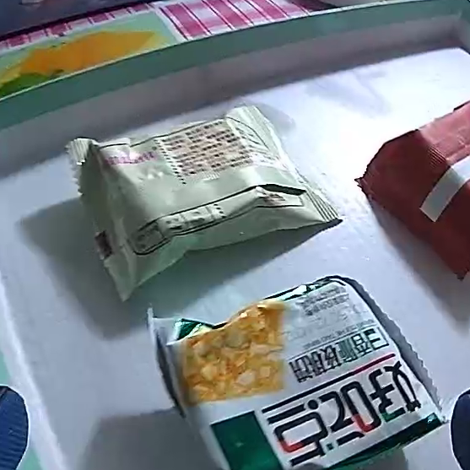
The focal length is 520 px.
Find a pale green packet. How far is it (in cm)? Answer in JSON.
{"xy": [191, 191], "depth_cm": 17.6}
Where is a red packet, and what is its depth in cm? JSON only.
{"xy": [456, 180], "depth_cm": 17.6}
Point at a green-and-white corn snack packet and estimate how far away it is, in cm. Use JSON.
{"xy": [301, 395], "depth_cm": 12.6}
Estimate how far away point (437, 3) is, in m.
0.266
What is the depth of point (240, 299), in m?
0.174
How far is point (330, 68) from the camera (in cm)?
25.6
